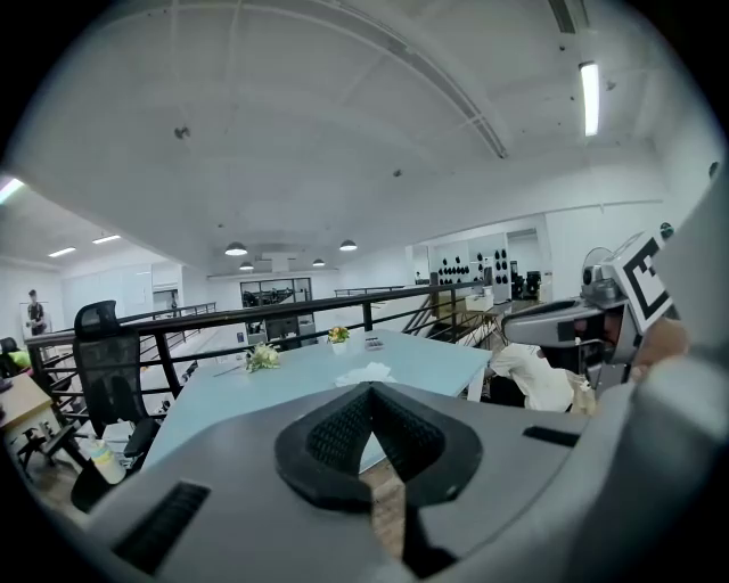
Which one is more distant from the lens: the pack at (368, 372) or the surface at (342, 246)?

The surface at (342, 246)

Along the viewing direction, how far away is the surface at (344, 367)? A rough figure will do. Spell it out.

Sixty-eight centimetres

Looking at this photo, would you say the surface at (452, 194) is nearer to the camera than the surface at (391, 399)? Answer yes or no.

No

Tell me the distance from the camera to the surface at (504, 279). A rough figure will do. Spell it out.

Four hundred thirty-five centimetres

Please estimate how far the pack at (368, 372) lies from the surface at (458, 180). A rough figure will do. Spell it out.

Four hundred twenty centimetres

